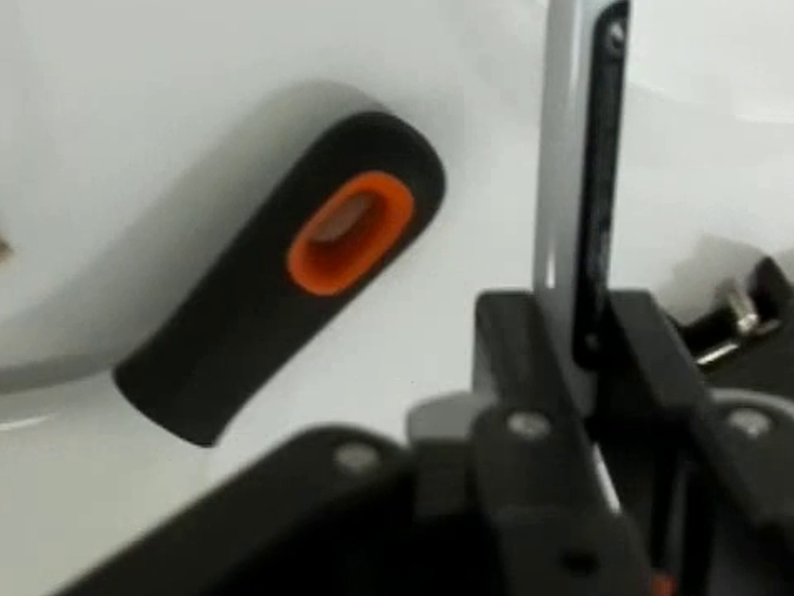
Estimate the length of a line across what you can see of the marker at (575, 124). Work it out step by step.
True size ≈ 1.0 cm
Edge pixels: (540, 121), (620, 128)
Size in the image = √((620 − 540)² + (128 − 121)²) = 80 px
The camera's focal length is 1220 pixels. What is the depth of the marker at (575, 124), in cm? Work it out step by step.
Distance = focal length × true size / size in the image = 1220 × 1.0 / 80 = 15.2 cm
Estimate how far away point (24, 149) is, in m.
0.322
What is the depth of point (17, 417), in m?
0.337
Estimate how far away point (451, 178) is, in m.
0.336
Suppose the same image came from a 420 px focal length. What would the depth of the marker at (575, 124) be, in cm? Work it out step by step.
Distance = focal length × true size / size in the image = 420 × 1.0 / 80 = 5.2 cm
